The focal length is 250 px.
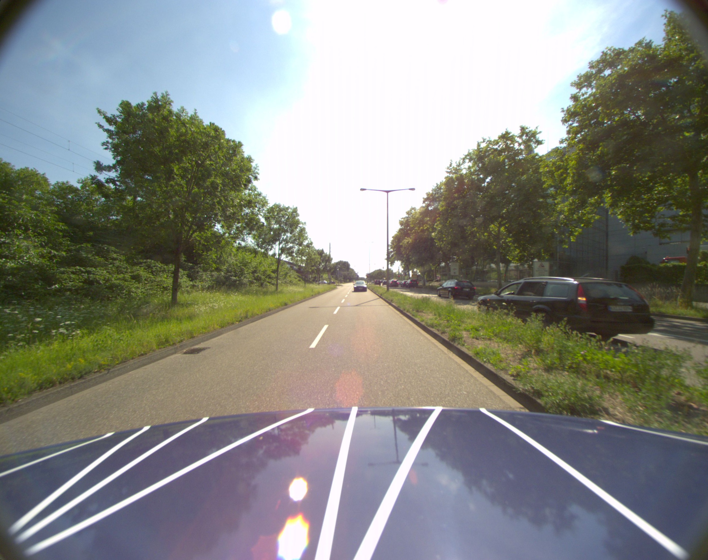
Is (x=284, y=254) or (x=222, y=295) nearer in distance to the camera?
(x=222, y=295)

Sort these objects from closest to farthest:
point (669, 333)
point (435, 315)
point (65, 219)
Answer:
point (669, 333), point (435, 315), point (65, 219)

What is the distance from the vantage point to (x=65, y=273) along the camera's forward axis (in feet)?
34.1

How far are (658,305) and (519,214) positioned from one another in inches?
732

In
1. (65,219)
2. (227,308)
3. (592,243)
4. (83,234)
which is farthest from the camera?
(592,243)

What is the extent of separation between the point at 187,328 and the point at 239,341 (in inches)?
60.4

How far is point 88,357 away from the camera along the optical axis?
4.41 meters

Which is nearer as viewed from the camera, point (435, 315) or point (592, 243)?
point (435, 315)

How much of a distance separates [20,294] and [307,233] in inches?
830

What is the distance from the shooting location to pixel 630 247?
41.0 meters

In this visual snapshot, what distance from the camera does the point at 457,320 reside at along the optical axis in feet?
24.1

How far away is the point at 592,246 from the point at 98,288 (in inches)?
2520

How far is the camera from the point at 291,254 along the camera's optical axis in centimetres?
2696

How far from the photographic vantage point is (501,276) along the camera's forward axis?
26097 millimetres

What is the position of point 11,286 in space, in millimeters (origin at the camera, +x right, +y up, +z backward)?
(-11025, -104, -7976)

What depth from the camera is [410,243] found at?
4140 centimetres

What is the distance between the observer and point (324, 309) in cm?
1434

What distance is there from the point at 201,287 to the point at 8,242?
28.5 ft

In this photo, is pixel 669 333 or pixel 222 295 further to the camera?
pixel 222 295

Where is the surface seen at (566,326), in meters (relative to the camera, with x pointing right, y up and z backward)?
(4.75, -0.99, -5.60)

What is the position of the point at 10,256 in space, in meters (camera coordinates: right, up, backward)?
(-12.14, 0.94, -8.74)

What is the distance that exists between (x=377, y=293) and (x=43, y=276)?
70.0ft

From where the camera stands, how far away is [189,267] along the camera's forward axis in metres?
19.4
